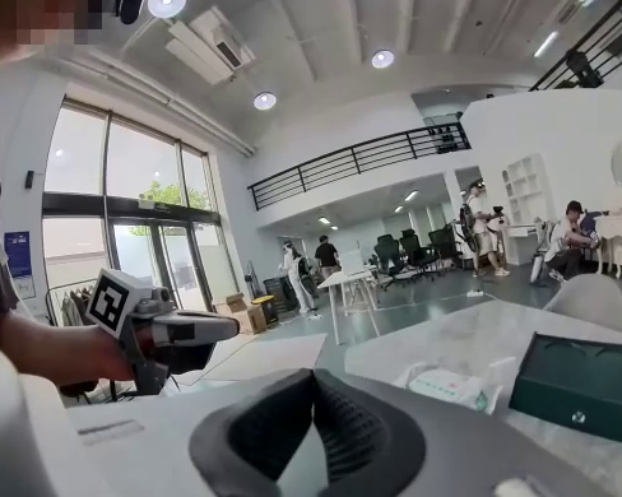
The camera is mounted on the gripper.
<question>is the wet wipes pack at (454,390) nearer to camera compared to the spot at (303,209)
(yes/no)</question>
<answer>Yes</answer>
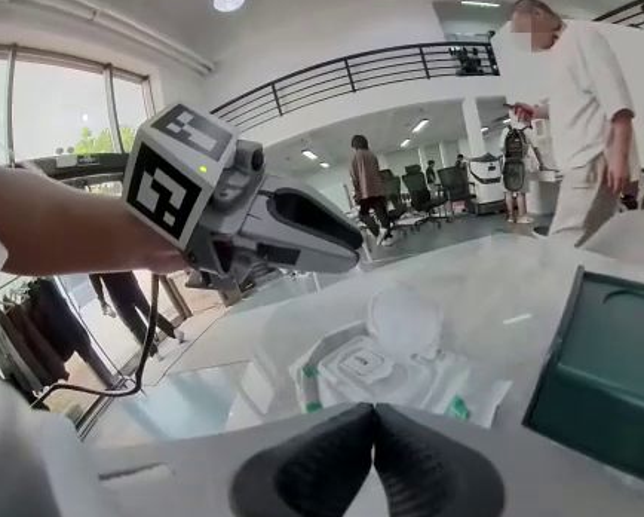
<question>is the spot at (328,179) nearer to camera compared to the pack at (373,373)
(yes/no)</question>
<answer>No</answer>
